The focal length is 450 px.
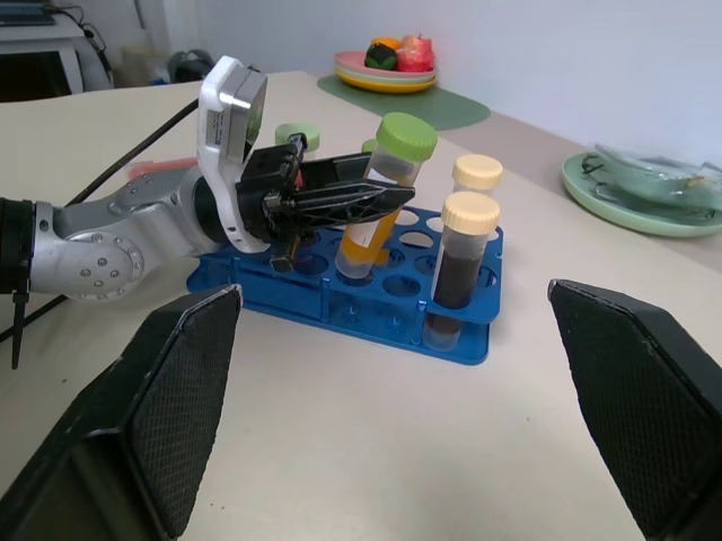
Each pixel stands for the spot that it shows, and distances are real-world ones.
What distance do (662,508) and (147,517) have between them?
0.07 meters

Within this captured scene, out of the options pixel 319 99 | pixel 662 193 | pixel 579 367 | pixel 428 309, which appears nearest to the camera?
pixel 579 367

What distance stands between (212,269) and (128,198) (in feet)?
0.30

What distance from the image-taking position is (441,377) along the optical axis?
1.014 feet

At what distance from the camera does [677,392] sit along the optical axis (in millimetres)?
62

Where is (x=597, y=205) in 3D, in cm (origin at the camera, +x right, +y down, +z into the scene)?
(27.1, -7.5, 49.0)

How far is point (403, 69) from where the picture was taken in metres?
0.81

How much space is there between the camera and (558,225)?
0.48 m

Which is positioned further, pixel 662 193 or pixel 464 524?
pixel 662 193

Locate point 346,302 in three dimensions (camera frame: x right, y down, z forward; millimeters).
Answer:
(-6, 23, 334)

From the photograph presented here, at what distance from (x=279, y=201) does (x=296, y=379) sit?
123 mm

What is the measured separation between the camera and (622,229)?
19.12 inches

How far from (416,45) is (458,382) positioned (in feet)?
2.28

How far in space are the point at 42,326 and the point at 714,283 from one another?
58.2 centimetres

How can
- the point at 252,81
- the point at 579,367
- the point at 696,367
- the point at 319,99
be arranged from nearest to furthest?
1. the point at 696,367
2. the point at 579,367
3. the point at 252,81
4. the point at 319,99

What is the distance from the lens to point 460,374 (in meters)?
0.31

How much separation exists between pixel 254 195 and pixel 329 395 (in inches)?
5.39

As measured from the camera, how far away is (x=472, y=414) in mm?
287

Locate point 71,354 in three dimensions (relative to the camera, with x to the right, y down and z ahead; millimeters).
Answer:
(-194, 56, 302)

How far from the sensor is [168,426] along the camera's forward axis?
6.6cm

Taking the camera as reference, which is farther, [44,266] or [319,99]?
[319,99]

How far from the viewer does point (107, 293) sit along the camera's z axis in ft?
0.93
